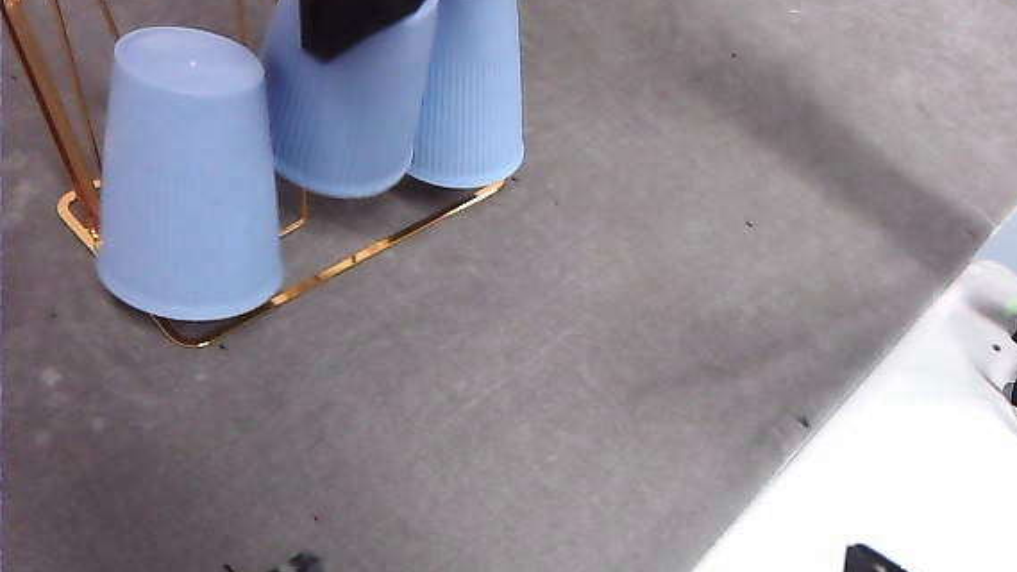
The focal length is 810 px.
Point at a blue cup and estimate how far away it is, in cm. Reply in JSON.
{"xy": [188, 199], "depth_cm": 34.0}
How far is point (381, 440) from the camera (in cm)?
42.1
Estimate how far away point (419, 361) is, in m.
0.45
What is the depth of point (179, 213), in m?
0.34
